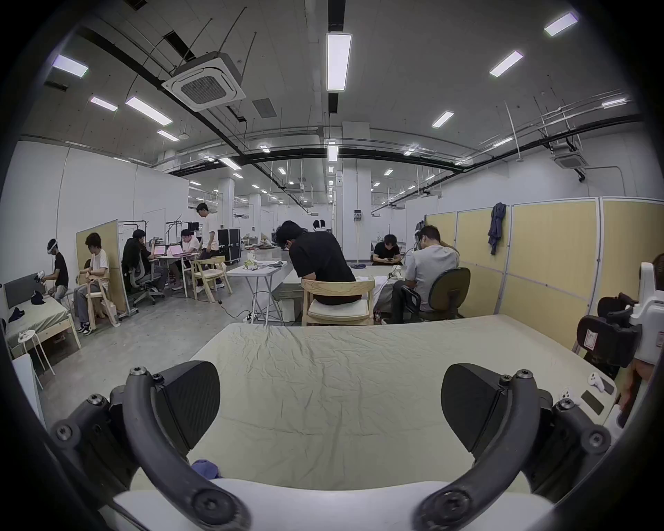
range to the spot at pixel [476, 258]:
1.90 m
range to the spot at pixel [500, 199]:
5.04 m
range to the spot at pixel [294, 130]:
5.98 m
